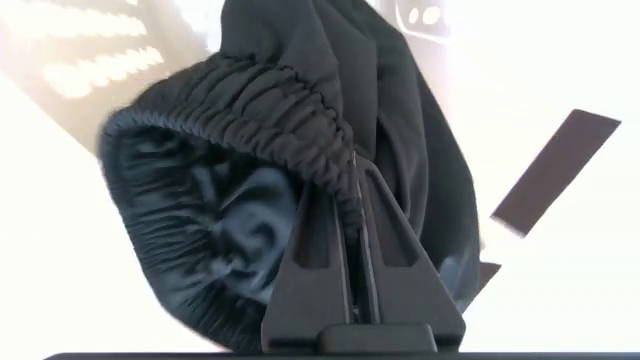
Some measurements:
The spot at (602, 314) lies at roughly 529 millimetres from the camera.
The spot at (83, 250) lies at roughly 514 millimetres from the camera.
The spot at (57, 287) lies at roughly 525 millimetres from the camera.
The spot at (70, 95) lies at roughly 428 millimetres from the camera.
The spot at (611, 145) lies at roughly 611 millimetres from the camera.
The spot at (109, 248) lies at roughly 525 millimetres from the camera.
